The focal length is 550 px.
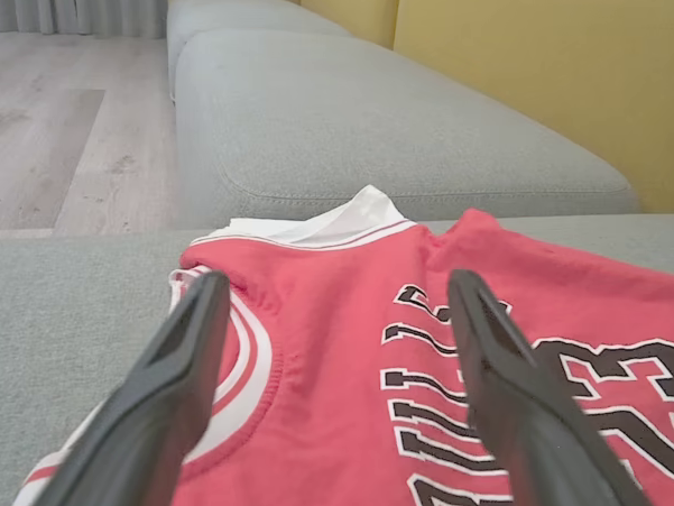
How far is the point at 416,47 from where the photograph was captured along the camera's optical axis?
145.1 cm

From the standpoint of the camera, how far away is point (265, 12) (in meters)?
1.887

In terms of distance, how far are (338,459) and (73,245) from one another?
9.94 inches

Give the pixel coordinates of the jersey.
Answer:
(629,449)

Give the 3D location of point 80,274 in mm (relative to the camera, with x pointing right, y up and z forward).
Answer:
(-156, -13, 331)

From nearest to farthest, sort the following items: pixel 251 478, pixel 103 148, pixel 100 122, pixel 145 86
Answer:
pixel 251 478
pixel 103 148
pixel 100 122
pixel 145 86

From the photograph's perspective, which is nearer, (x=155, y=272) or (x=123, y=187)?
(x=155, y=272)

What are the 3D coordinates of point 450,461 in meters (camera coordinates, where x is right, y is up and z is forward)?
(0.045, -0.082, 0.214)

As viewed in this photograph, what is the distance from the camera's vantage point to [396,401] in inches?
9.14

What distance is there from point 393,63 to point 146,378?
1.202 meters

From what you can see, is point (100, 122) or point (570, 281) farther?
point (100, 122)

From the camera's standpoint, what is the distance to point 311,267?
0.328m

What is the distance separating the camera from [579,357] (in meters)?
0.276

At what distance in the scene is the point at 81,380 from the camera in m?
0.244

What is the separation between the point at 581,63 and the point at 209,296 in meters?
0.929

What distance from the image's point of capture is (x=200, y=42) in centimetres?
131.5

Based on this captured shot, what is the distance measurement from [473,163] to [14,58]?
8.528 ft

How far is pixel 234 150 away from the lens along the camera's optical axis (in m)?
0.654
